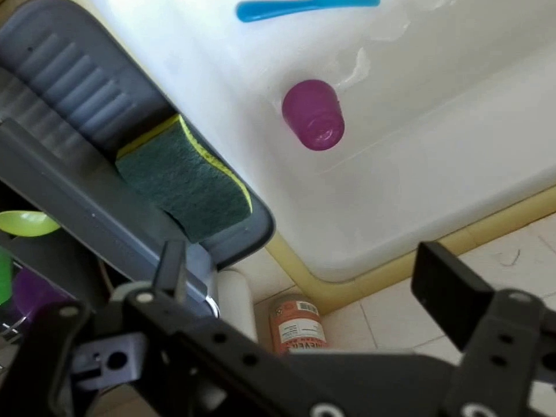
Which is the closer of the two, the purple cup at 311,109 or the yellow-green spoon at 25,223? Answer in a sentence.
Comparing the purple cup at 311,109 with the yellow-green spoon at 25,223, the nearer to the camera is the yellow-green spoon.
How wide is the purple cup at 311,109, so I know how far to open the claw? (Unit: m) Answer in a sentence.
Side to side, the width of the purple cup at 311,109 is about 0.066 metres.
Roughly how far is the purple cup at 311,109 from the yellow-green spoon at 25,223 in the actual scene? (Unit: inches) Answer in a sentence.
Between the purple cup at 311,109 and the yellow-green spoon at 25,223, the distance is 14.5 inches.
